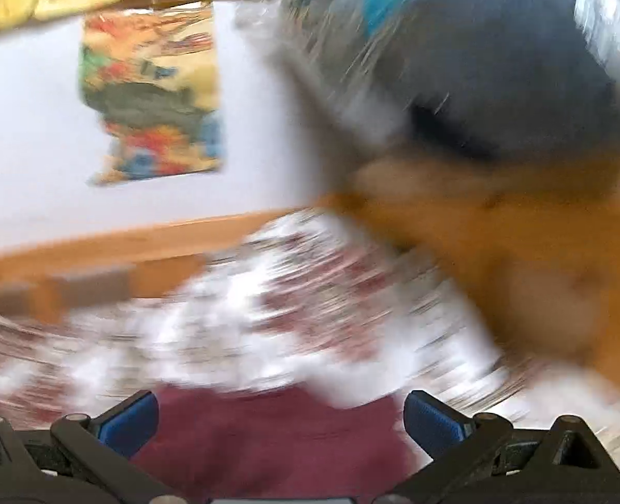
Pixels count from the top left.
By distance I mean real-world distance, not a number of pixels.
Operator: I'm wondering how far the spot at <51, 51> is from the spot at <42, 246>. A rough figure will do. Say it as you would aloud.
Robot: three hundred ninety-nine millimetres
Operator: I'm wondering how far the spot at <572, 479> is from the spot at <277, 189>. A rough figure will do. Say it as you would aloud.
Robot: six hundred eighty-two millimetres
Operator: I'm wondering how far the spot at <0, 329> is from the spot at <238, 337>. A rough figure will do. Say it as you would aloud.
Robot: four hundred fifty-nine millimetres
